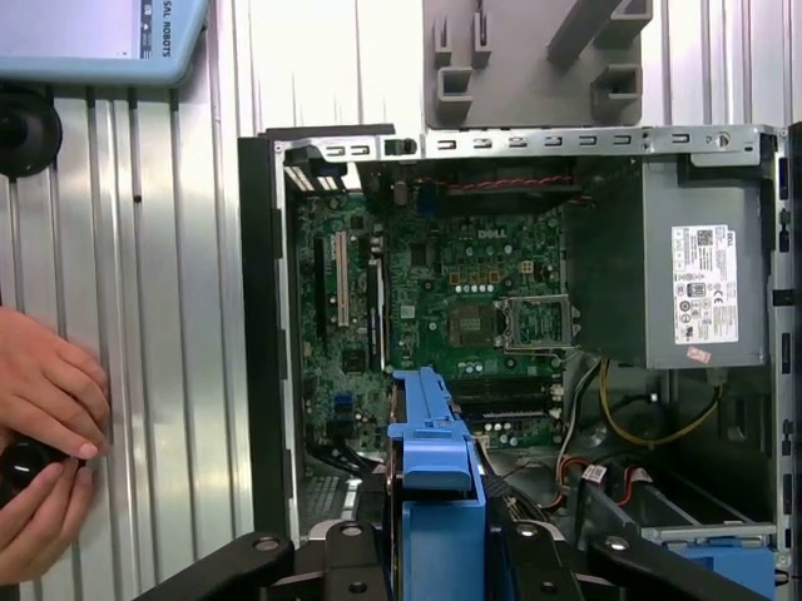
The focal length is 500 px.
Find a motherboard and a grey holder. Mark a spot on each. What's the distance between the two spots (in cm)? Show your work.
Motherboard: pixel (405, 288), depth ≈ 46.6 cm
Grey holder: pixel (510, 63), depth ≈ 47.0 cm
Gap in the image plane ≈ 23.8 cm
Depth gap = 47.0 - 46.6 = 0.4 cm
Distance = √(gap in the image plane² + depth gap²) = √(23.8² + 0.4²) = 23.8 cm
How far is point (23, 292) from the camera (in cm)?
48.0
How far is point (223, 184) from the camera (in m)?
0.48
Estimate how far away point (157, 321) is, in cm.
48.2
